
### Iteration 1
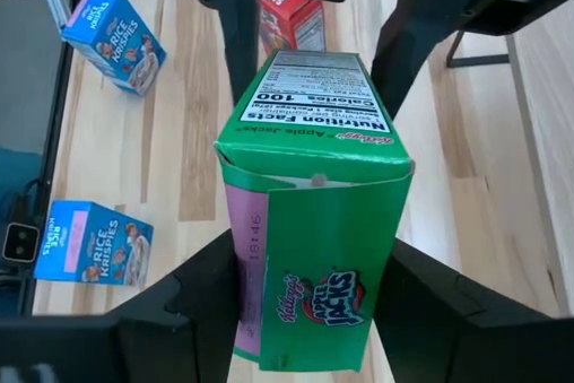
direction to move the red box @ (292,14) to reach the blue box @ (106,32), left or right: left

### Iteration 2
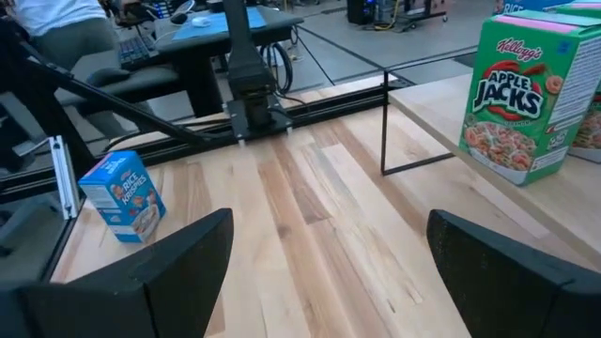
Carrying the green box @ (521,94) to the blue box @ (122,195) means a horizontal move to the left in the frame.
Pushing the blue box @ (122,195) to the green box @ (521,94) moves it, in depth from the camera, closer
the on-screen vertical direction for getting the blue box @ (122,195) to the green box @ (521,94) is up
